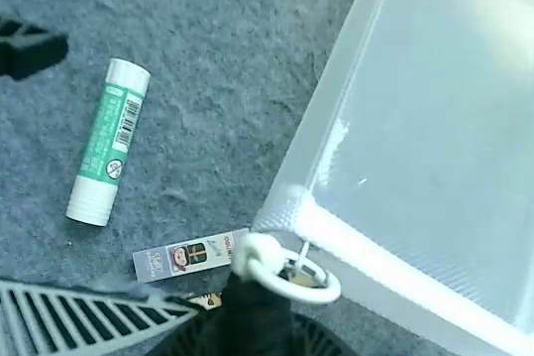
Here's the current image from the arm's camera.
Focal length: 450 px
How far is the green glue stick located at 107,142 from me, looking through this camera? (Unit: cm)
The depth of the green glue stick located at 107,142 is 22.1 cm.

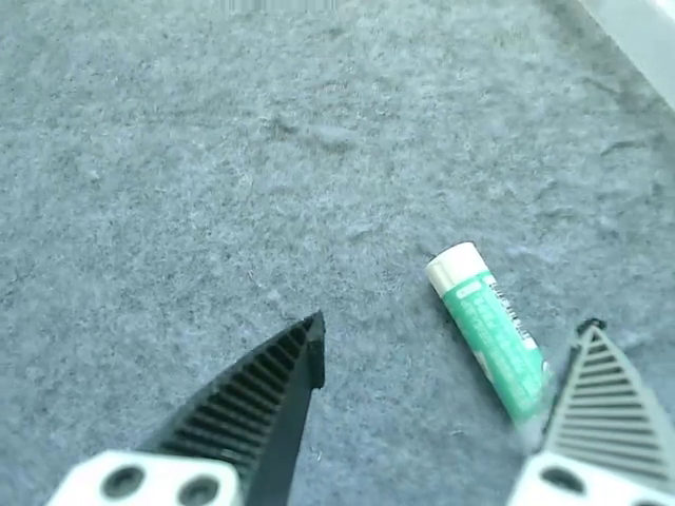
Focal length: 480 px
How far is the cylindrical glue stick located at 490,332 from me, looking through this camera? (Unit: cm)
The depth of the cylindrical glue stick located at 490,332 is 15.9 cm.

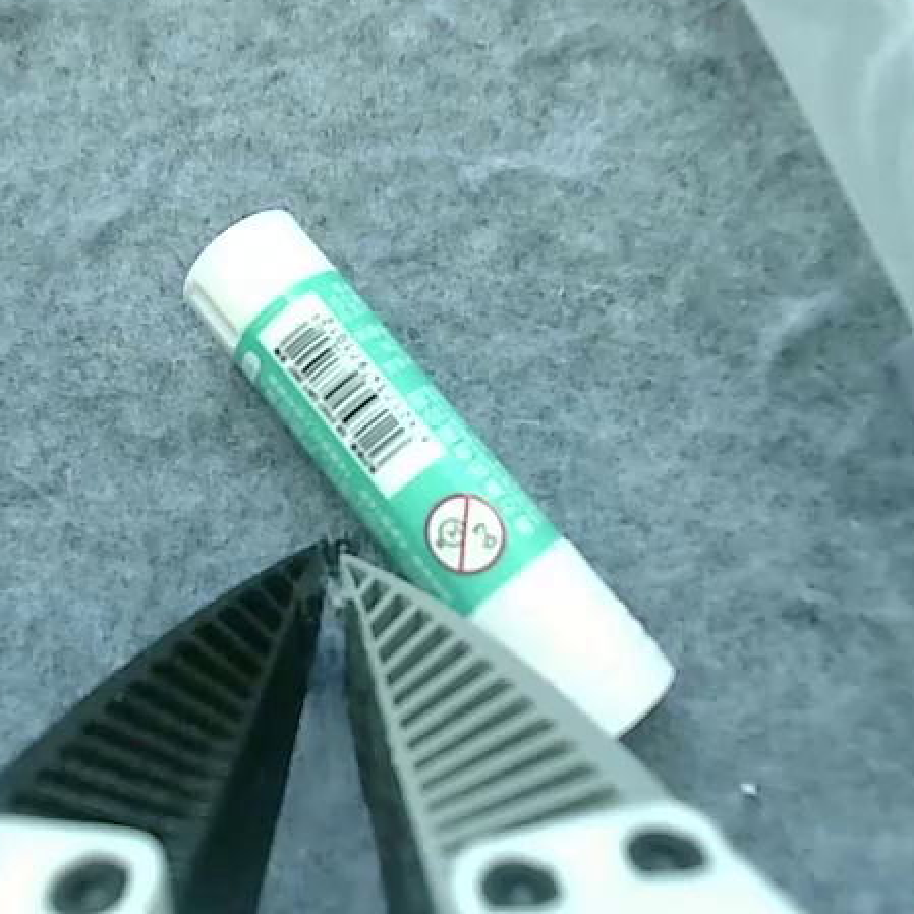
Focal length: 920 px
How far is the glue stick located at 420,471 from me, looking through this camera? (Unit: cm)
The depth of the glue stick located at 420,471 is 11.8 cm.

